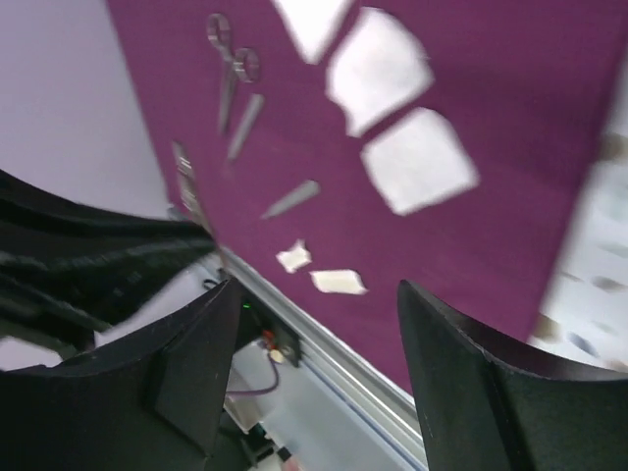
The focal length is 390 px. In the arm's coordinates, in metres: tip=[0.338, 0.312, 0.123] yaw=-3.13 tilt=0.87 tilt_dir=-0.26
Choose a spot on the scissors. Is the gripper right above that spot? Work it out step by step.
Scissors: pixel (240, 66)
Going straight down, the gripper lands at: (471, 191)
Error right in the picture ≈ -0.218 m
Error up in the picture ≈ 0.024 m
Picture right, in the arm's axes = (cos(yaw), sin(yaw)) = (cos(-3.13), sin(-3.13)) = (-1.000, -0.012)
Picture up, in the arm's axes = (-sin(yaw), cos(yaw)) = (0.012, -1.000)
Move = error right × picture right + error up × picture up = -0.218 × (-1.000, -0.012) + 0.024 × (0.012, -1.000) = (0.218, -0.021) m
New position = tip + move = (0.338, 0.312) + (0.218, -0.021) = (0.556, 0.291) m
Length of the move = √(0.218² + (-0.021)²) = 0.219 m
Lined up (within 0.02 m)? 0.219 ≥ 0.02, so no
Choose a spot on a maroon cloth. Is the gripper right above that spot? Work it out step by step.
Maroon cloth: pixel (524, 69)
Going straight down, the gripper lands at: (471, 191)
Error right in the picture ≈ 0.010 m
Error up in the picture ≈ 0.064 m
Picture right, in the arm's axes = (cos(yaw), sin(yaw)) = (cos(-3.13), sin(-3.13)) = (-1.000, -0.012)
Picture up, in the arm's axes = (-sin(yaw), cos(yaw)) = (0.012, -1.000)
Move = error right × picture right + error up × picture up = 0.010 × (-1.000, -0.012) + 0.064 × (0.012, -1.000) = (-0.009, -0.064) m
New position = tip + move = (0.338, 0.312) + (-0.009, -0.064) = (0.329, 0.248) m
Length of the move = √((-0.009)² + (-0.064)²) = 0.065 m
Lined up (within 0.02 m)? 0.065 ≥ 0.02, so no
